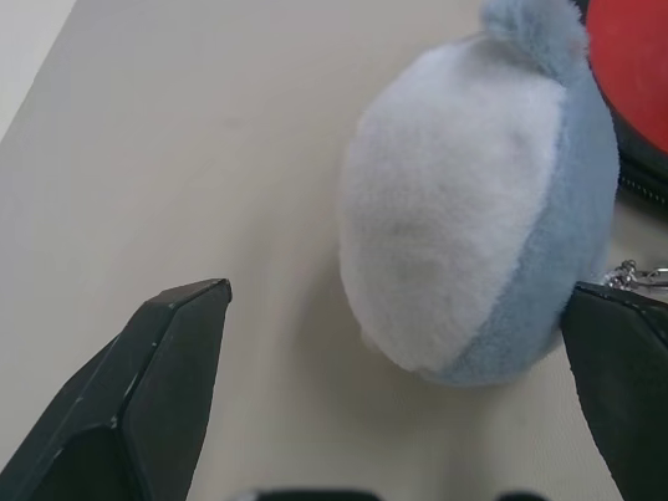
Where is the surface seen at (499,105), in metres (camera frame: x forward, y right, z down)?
(0.086, 0.030, -0.026)

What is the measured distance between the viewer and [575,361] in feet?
0.28

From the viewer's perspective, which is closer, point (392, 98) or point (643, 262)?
point (392, 98)

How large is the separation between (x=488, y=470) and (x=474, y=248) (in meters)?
0.06

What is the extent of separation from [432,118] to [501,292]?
3.5 cm

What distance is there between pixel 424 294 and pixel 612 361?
0.03 meters

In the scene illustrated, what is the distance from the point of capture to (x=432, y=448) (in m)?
0.12

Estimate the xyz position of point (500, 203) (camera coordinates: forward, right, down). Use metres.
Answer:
(0.085, 0.029, -0.008)

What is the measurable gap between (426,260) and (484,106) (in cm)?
3.0

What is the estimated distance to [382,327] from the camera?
0.344 feet

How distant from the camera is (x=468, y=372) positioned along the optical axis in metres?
0.10

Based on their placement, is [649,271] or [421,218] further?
[649,271]

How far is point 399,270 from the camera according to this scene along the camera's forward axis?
9.7 cm

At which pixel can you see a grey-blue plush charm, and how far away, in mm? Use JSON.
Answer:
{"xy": [475, 214], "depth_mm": 86}

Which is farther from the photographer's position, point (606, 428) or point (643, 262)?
point (643, 262)

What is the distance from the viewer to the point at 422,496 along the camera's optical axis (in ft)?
0.39

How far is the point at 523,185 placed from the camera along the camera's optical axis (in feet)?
0.27

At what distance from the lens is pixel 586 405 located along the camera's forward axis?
84 millimetres
